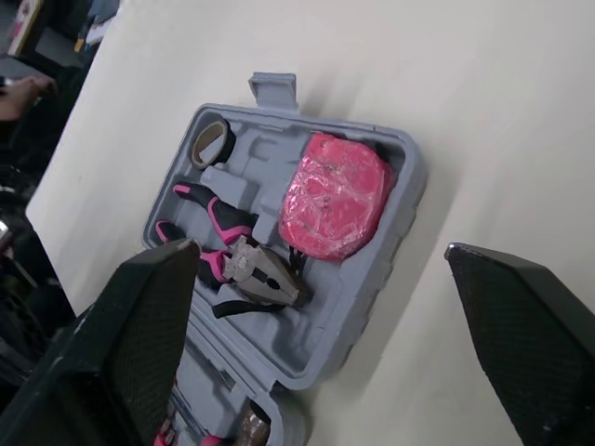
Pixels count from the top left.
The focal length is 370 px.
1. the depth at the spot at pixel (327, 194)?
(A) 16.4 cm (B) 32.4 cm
(A) 16.4 cm
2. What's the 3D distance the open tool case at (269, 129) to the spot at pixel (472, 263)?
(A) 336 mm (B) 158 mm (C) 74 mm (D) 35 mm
(B) 158 mm
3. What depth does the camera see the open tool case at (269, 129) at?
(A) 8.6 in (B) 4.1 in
(A) 8.6 in
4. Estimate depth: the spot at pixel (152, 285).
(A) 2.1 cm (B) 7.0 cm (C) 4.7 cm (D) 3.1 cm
(B) 7.0 cm
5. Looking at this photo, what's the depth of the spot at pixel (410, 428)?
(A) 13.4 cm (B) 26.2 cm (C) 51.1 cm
(A) 13.4 cm
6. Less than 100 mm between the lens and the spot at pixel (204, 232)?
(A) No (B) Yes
(A) No
